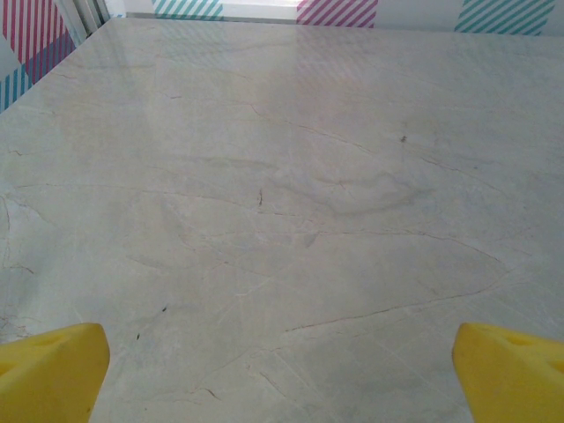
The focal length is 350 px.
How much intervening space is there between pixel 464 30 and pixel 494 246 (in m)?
0.305

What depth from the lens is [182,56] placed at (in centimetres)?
33.2

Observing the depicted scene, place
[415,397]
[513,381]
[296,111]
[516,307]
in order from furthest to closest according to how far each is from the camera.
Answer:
[296,111], [516,307], [415,397], [513,381]

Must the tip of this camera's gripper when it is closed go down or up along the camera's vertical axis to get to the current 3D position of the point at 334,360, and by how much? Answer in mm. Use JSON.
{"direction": "down", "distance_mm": 29}

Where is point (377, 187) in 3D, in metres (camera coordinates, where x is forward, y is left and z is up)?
(0.215, -0.062, 0.016)

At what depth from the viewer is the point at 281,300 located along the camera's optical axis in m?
0.167

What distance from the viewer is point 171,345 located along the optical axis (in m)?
0.154

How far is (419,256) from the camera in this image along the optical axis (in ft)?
0.596

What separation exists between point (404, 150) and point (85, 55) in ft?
1.031

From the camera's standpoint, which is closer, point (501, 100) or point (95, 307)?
point (95, 307)

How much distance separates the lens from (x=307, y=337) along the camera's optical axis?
0.509ft

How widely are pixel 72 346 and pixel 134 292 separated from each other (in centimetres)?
9.5

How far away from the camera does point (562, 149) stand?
23.5 centimetres

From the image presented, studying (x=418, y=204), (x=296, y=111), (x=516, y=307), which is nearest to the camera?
(x=516, y=307)

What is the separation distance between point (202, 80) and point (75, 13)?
23.6 centimetres

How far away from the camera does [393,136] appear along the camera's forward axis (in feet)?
0.812

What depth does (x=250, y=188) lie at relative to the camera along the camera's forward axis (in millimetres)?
216

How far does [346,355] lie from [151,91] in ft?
0.843

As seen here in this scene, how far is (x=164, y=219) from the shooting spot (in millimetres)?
201

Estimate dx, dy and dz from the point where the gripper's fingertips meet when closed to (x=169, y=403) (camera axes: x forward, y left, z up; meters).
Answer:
(0.046, 0.044, -0.042)

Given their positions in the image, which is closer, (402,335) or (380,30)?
(402,335)

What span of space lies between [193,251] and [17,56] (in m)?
0.329

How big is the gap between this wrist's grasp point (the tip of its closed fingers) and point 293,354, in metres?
0.064

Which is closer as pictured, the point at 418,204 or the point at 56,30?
the point at 418,204

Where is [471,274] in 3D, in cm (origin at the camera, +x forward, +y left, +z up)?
(17.4, -9.8, -3.1)

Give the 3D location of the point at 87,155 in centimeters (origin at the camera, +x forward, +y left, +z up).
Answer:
(23.9, 13.2, 4.0)

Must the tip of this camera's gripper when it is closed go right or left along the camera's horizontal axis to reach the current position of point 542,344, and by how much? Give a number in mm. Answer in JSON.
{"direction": "right", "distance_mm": 58}
